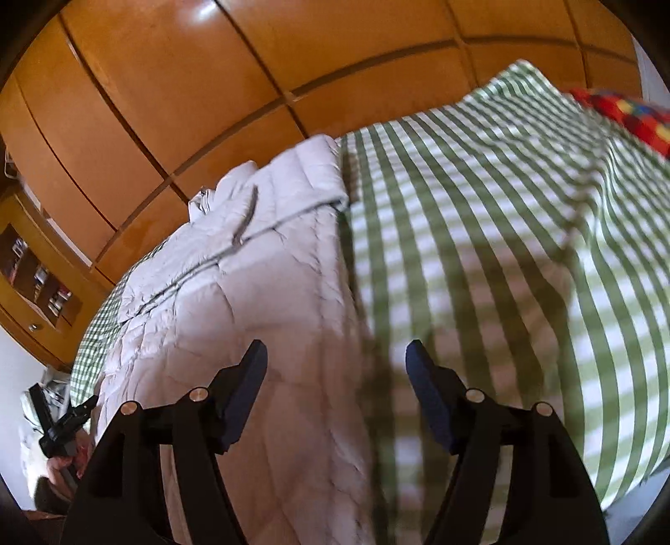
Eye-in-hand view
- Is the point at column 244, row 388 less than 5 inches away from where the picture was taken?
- yes
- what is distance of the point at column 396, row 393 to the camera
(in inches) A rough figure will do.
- about 5 inches
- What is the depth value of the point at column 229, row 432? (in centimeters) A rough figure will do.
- about 7 centimeters
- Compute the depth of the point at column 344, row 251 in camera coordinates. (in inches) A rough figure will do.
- about 10 inches
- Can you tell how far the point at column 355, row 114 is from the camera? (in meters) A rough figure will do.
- about 0.45 meters
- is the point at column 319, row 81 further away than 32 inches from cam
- no
